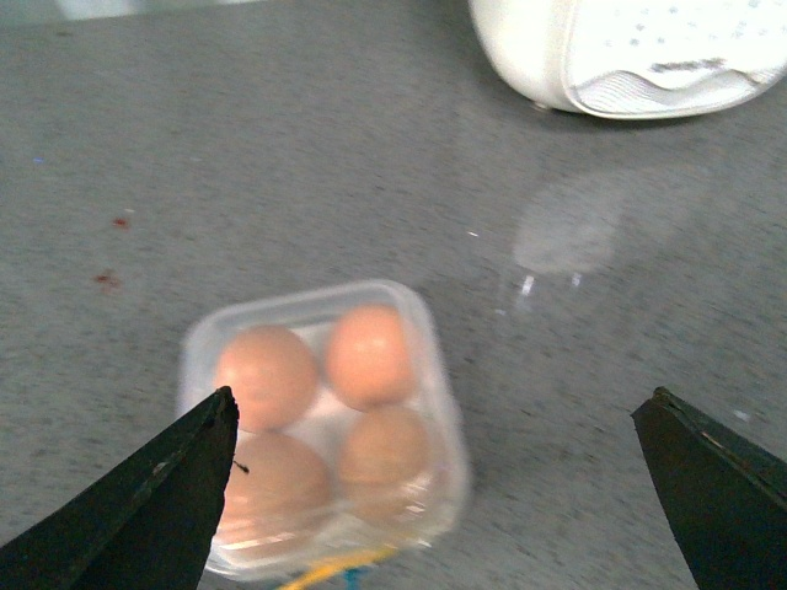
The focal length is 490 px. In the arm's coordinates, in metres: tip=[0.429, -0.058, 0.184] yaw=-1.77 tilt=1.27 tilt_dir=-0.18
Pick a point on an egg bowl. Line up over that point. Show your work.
Egg bowl: at (283, 535)
Spot straight below the gripper: (434, 568)
Error right in the image ≈ -0.049 m
Error up in the image ≈ -0.002 m
Image right, in the arm's axes = (cos(yaw), sin(yaw)) = (cos(-1.77), sin(-1.77)) = (-0.198, -0.980)
Image up, in the arm's axes = (-sin(yaw), cos(yaw)) = (0.980, -0.198)
Move = error right × image right + error up × image up = -0.049 × (-0.198, -0.980) + (-0.002) × (0.980, -0.198) = (0.008, 0.048) m
Target = tip + move = (0.429, -0.058) + (0.008, 0.048) = (0.437, -0.010) m
Distance to move = √(0.008² + 0.048²) = 0.049 m
Lined up before moving (within 0.02 m)? 0.049 ≥ 0.02, so no
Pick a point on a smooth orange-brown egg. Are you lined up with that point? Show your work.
Smooth orange-brown egg: at (277, 494)
Spot straight below the gripper: (434, 568)
Error right in the image ≈ -0.049 m
Error up in the image ≈ 0.007 m
Image right, in the arm's axes = (cos(yaw), sin(yaw)) = (cos(-1.77), sin(-1.77)) = (-0.198, -0.980)
Image up, in the arm's axes = (-sin(yaw), cos(yaw)) = (0.980, -0.198)
Move = error right × image right + error up × image up = -0.049 × (-0.198, -0.980) + 0.007 × (0.980, -0.198) = (0.017, 0.047) m
Target = tip + move = (0.429, -0.058) + (0.017, 0.047) = (0.446, -0.011) m
Distance to move = √(0.017² + 0.047²) = 0.050 m
Lined up (within 0.02 m)? 0.050 ≥ 0.02, so no
